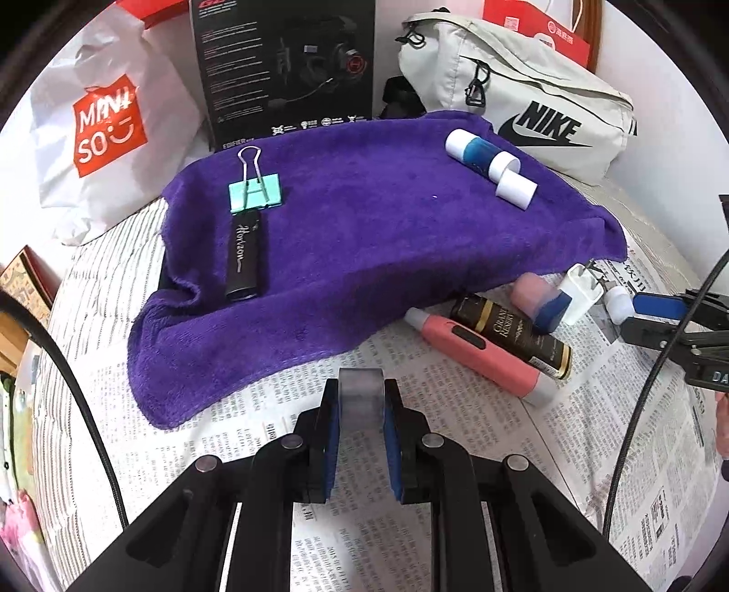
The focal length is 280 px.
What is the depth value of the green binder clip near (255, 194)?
197 millimeters

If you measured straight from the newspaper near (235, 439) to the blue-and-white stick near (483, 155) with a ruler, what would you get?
297 millimeters

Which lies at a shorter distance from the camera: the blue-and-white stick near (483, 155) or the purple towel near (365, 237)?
the purple towel

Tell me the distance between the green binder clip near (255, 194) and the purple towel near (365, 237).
99 millimeters

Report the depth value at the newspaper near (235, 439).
115 millimeters

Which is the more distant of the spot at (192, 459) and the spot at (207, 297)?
the spot at (207, 297)

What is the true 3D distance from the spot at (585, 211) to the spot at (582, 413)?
176 millimeters

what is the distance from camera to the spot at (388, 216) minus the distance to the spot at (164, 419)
84 millimeters

